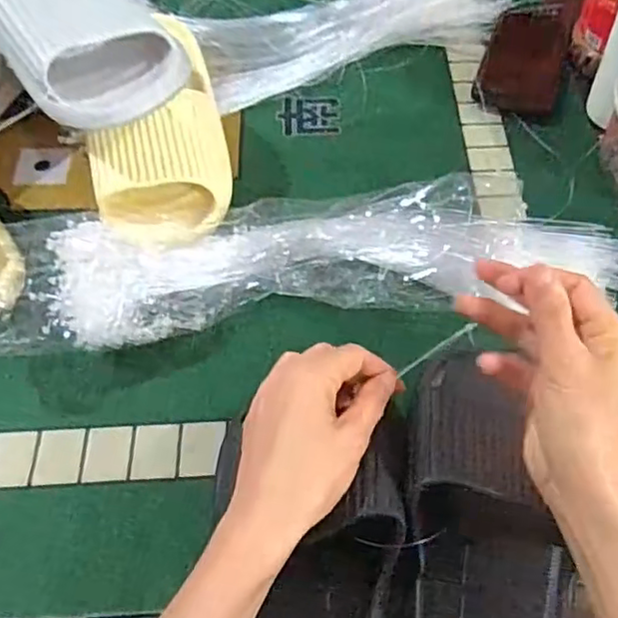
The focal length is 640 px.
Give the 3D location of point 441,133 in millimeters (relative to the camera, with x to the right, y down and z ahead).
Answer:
(126, -162, 615)

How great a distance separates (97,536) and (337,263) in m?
0.25

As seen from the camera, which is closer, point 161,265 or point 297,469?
point 297,469

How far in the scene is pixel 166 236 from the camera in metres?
0.50

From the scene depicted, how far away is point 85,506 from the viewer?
16.66 inches

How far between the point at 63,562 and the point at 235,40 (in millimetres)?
491

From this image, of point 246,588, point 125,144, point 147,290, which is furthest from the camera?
point 125,144

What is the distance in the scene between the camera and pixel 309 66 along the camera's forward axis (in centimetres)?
66.5

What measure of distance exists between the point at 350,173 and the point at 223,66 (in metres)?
0.16

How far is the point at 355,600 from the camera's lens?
13.49 inches

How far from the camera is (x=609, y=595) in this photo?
279 millimetres

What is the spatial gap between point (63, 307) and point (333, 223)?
199mm

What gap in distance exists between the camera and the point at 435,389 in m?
0.43

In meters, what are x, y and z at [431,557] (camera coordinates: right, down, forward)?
(0.070, 0.143, 0.349)

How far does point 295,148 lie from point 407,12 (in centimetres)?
21.2

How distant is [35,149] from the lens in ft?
2.07

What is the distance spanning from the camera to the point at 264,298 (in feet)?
1.62

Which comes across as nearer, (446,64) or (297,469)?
(297,469)

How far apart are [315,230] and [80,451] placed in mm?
230

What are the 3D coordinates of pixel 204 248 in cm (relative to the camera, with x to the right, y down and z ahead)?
(-7.5, -4.2, 49.2)

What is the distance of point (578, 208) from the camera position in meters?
0.53

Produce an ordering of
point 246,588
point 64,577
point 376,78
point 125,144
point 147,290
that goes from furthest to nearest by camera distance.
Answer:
point 376,78 → point 125,144 → point 147,290 → point 64,577 → point 246,588
